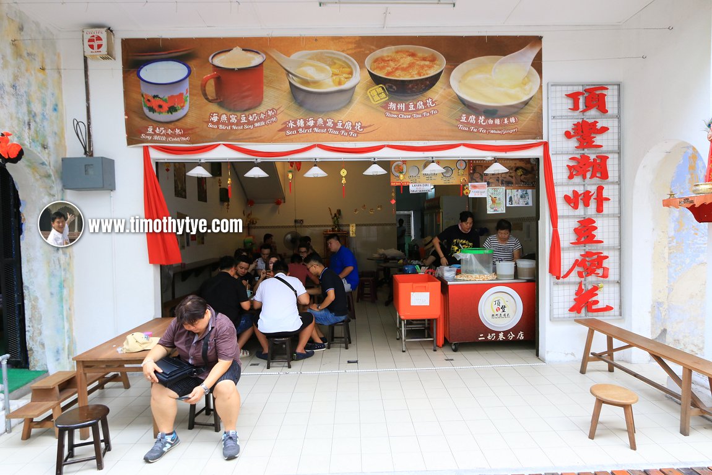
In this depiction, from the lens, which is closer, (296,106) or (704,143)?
(704,143)

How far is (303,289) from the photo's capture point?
5.21 meters

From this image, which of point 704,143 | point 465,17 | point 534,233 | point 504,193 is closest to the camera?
point 704,143

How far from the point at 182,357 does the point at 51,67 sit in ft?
12.3

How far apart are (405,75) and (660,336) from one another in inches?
179

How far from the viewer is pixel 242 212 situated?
10.9m

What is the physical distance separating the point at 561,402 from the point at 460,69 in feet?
12.2

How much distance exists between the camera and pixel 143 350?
133 inches

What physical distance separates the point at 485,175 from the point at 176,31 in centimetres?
415

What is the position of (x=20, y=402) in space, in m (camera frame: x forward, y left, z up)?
(4.04, 3.21, -1.58)

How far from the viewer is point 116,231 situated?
195 inches

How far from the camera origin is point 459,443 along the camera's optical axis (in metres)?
3.27

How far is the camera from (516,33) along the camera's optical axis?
5.00 metres

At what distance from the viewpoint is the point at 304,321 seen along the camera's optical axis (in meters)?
5.26

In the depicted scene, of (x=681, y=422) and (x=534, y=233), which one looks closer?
(x=681, y=422)

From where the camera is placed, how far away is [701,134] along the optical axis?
3955 millimetres

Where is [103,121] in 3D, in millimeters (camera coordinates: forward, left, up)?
(4891, 2921, 1341)

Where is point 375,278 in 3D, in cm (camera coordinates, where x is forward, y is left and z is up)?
(1018, -47, -100)

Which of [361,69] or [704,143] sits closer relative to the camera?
[704,143]

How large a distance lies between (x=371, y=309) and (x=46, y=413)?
559 cm

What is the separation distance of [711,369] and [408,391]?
8.13 ft

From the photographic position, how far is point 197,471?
2949 millimetres

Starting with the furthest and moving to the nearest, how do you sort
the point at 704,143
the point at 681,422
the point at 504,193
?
the point at 504,193 → the point at 704,143 → the point at 681,422
